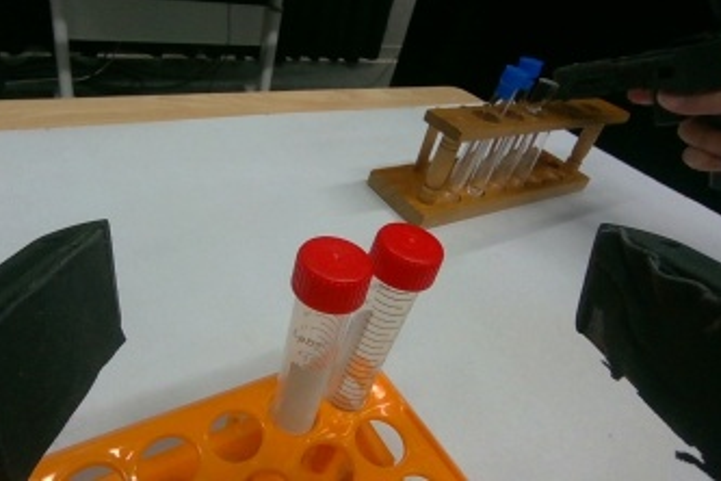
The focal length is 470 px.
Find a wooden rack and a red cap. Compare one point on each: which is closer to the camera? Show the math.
Wooden rack: pixel (412, 187), depth ≈ 38.2 cm
Red cap: pixel (332, 269), depth ≈ 12.0 cm
Comparison: 12.0 < 38.2
Answer: red cap
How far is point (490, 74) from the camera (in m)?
1.29
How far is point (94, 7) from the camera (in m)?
1.52
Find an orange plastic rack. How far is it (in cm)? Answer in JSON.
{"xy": [213, 440], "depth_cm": 15.3}
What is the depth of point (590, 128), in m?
0.45
